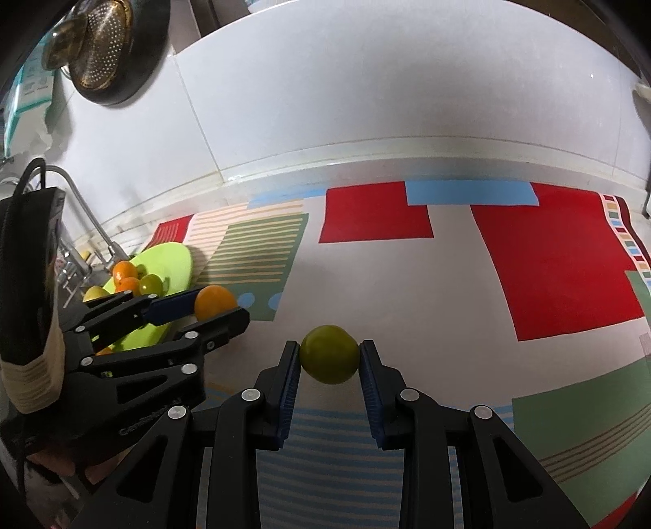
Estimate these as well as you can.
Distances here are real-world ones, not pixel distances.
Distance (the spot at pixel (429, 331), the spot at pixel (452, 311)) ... 2.3 centimeters
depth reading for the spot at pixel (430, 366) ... 13.2 centimeters
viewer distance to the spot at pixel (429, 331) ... 14.8 centimeters
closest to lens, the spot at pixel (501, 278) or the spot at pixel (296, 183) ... The spot at pixel (501, 278)
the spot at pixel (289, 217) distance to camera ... 26.7 centimeters
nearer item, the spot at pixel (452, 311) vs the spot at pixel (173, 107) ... The spot at pixel (452, 311)
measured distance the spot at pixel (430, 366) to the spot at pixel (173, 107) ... 39.1 centimeters
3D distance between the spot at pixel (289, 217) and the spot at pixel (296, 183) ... 4.9 centimeters
